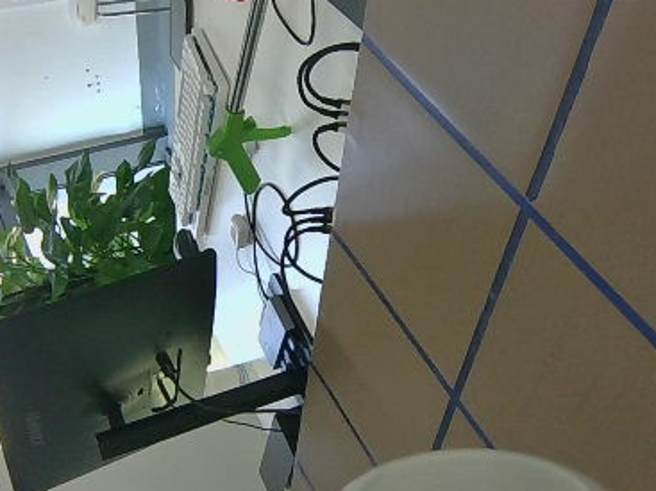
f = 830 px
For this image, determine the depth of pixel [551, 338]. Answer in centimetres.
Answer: 61.4 cm
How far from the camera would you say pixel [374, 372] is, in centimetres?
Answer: 91.7 cm
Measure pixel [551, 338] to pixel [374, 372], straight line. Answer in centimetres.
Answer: 33.2 cm
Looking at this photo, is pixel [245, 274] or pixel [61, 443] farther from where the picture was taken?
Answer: pixel [245, 274]
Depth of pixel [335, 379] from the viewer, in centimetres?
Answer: 102.3 cm
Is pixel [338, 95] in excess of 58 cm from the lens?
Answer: yes
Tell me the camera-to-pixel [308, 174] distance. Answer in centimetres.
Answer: 108.0 cm
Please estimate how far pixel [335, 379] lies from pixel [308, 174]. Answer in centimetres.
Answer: 26.7 cm
